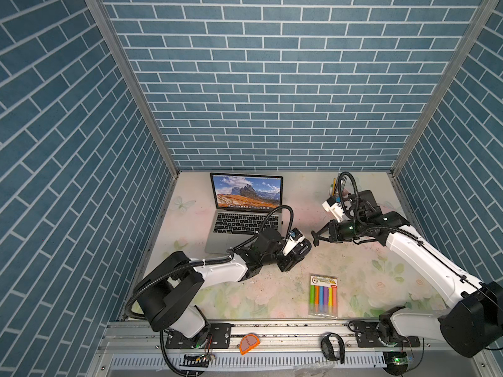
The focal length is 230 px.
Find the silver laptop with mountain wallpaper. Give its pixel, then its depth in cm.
(241, 204), 103.6 cm
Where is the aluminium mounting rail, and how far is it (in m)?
(323, 347), 0.725 m
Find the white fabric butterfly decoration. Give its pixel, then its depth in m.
(177, 199), 1.115 m
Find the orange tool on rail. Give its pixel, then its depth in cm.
(248, 342), 71.3 cm
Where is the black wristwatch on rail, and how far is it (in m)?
(328, 349), 0.693 m
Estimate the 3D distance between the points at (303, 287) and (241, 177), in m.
0.486
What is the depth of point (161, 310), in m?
0.432
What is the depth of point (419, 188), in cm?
107.4
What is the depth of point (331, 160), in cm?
122.4
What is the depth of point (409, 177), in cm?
116.5
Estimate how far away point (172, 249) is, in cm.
95.7
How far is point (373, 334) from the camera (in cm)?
75.2
